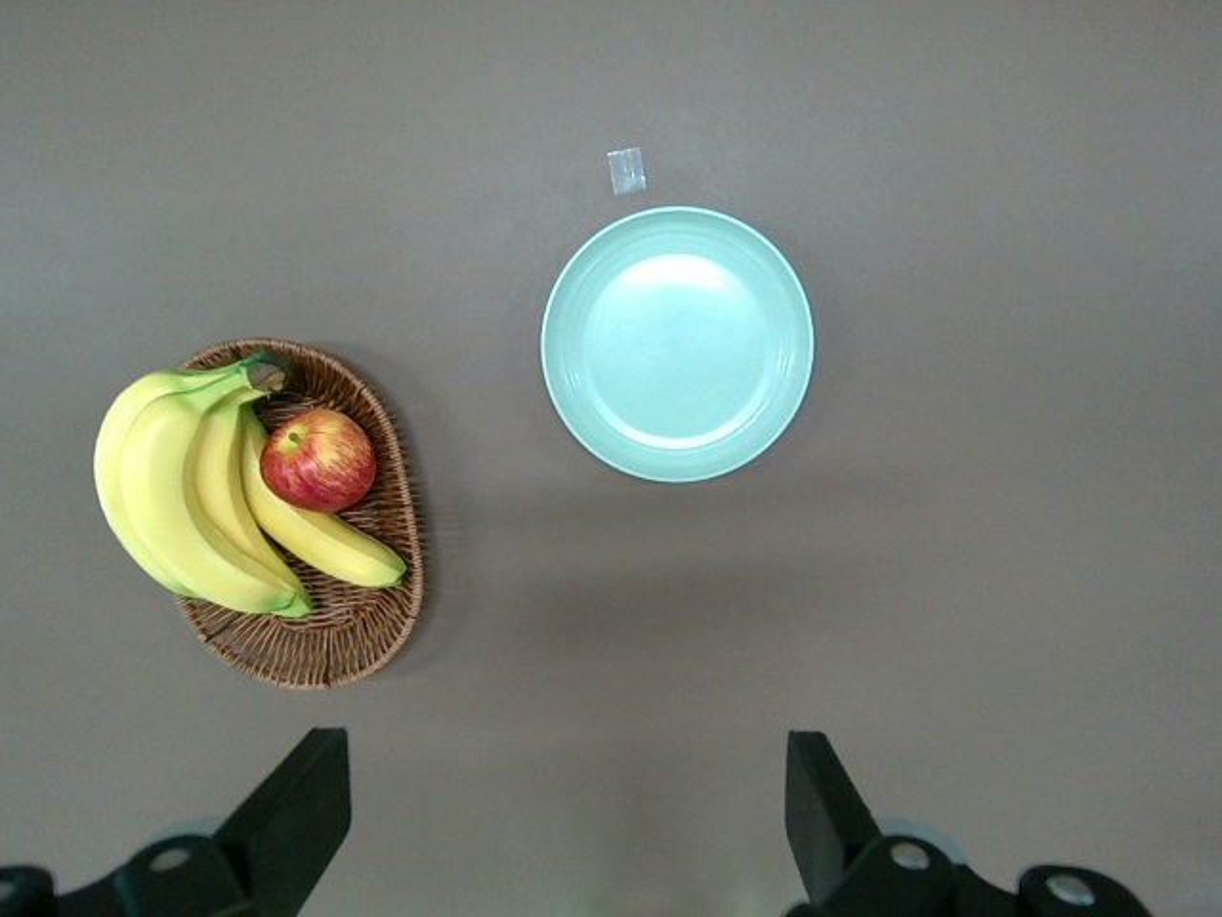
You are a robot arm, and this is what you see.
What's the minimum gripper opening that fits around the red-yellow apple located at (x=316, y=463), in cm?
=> roughly 8 centimeters
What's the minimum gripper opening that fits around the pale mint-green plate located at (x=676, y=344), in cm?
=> roughly 20 centimeters
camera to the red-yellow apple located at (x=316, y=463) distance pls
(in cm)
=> roughly 51 centimeters
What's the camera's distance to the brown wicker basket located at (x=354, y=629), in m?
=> roughly 0.60 meters
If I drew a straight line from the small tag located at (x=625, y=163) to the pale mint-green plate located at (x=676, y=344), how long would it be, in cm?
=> roughly 14 centimeters
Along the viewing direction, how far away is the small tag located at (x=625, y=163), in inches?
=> roughly 21 inches
